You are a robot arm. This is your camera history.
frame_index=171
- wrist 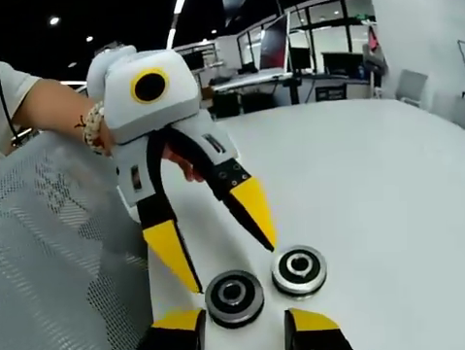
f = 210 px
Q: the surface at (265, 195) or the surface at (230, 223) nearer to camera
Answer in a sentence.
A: Of the surface at (230, 223) and the surface at (265, 195), the one nearer the lens is the surface at (230, 223).
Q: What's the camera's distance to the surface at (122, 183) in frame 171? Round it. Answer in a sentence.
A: The distance from the camera to the surface at (122, 183) in frame 171 is 14 cm.
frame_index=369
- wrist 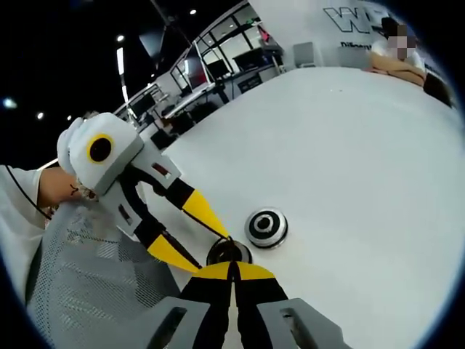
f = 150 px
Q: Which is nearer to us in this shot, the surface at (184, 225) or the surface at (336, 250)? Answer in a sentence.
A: Between the surface at (336, 250) and the surface at (184, 225), the nearer to the camera turns out to be the surface at (336, 250).
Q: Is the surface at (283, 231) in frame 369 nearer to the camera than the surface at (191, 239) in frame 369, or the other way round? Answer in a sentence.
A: Of the surface at (191, 239) in frame 369 and the surface at (283, 231) in frame 369, the one in front from the camera's view is the surface at (283, 231) in frame 369.
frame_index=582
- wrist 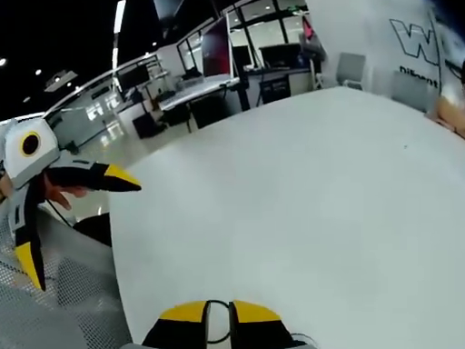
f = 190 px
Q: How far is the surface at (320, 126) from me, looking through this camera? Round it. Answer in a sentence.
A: The distance between the lens and the surface at (320, 126) is 43 cm.
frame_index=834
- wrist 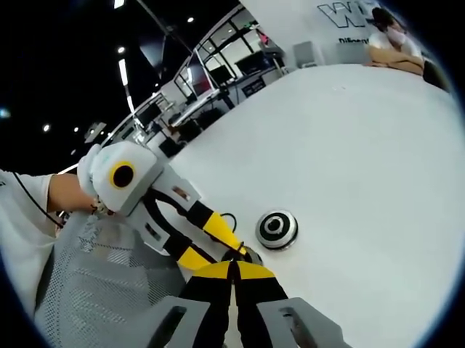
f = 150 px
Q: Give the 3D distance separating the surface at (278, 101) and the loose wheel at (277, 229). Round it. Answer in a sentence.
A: The 3D distance between the surface at (278, 101) and the loose wheel at (277, 229) comes to 47 cm.
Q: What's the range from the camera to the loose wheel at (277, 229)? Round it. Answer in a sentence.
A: The loose wheel at (277, 229) lies at roughly 14 cm from the camera.
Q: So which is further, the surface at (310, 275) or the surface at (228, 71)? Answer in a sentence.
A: From the camera's viewpoint, the farther of the surface at (310, 275) and the surface at (228, 71) is the surface at (228, 71).
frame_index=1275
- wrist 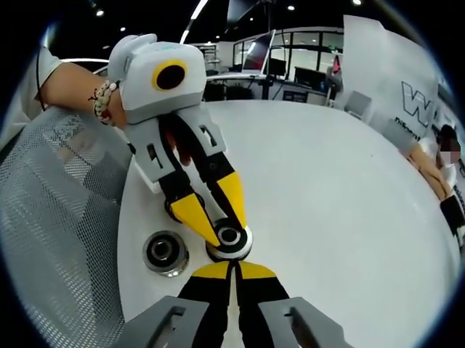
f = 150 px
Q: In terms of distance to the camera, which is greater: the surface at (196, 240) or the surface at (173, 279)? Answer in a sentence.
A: Between the surface at (196, 240) and the surface at (173, 279), the more distant from the lens is the surface at (196, 240).
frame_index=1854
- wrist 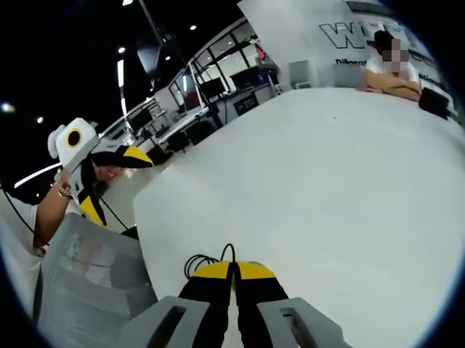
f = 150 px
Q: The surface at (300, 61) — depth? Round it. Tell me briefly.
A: The surface at (300, 61) sits 146 cm from the camera.
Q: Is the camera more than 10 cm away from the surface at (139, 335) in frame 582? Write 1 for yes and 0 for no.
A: 1
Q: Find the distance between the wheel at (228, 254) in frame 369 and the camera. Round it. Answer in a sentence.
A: The scene depth at the wheel at (228, 254) in frame 369 is 14 cm.
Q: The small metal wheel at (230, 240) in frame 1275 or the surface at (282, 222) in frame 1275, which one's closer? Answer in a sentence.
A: Checking the surface at (282, 222) in frame 1275 against the small metal wheel at (230, 240) in frame 1275, the one with less depth is the small metal wheel at (230, 240) in frame 1275.
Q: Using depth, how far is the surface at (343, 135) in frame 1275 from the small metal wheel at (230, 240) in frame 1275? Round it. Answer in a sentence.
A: The direct distance between the surface at (343, 135) in frame 1275 and the small metal wheel at (230, 240) in frame 1275 works out to 51 cm.
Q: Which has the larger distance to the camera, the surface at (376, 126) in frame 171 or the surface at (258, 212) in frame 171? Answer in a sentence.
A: Between the surface at (258, 212) in frame 171 and the surface at (376, 126) in frame 171, the one that lies farther from the camera is the surface at (376, 126) in frame 171.
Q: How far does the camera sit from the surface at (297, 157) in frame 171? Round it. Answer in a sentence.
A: Seen from the camera, the surface at (297, 157) in frame 171 lies at a depth of 33 cm.
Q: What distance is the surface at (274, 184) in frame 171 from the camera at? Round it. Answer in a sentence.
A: The estimated depth of the surface at (274, 184) in frame 171 from the camera is 27 cm.
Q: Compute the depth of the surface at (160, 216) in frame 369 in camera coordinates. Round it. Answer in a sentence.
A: The camera sees the surface at (160, 216) in frame 369 at a depth of 26 cm.
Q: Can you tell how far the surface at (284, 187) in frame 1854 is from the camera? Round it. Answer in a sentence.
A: The distance from the camera to the surface at (284, 187) in frame 1854 is 24 cm.
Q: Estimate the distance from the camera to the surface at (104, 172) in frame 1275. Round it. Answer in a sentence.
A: The surface at (104, 172) in frame 1275 has a depth from the camera of 18 cm.
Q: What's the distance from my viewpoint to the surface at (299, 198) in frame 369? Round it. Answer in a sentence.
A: The surface at (299, 198) in frame 369 lies at roughly 17 cm from the camera.
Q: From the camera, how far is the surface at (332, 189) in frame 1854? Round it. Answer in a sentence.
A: The distance between the lens and the surface at (332, 189) in frame 1854 is 20 cm.
